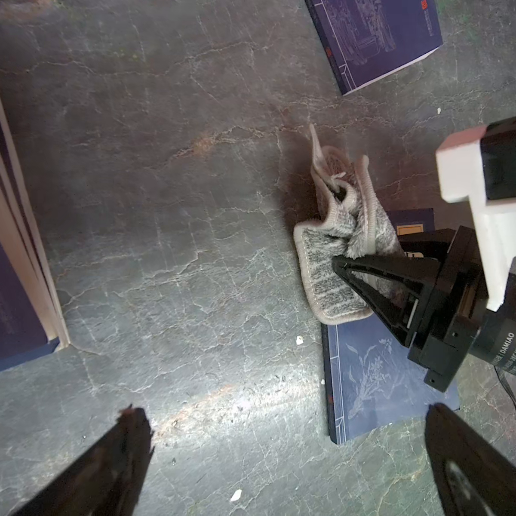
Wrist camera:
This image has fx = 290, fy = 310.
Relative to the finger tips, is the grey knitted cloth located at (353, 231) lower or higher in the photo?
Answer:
In the photo, the grey knitted cloth located at (353, 231) appears higher than the finger tips.
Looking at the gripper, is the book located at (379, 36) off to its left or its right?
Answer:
That's right.
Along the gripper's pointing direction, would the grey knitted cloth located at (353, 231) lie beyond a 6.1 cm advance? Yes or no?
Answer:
Yes
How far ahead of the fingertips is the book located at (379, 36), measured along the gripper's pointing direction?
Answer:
I'd say 272 mm.
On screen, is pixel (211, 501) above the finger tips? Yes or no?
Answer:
No.
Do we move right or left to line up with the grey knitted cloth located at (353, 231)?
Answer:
That's right.
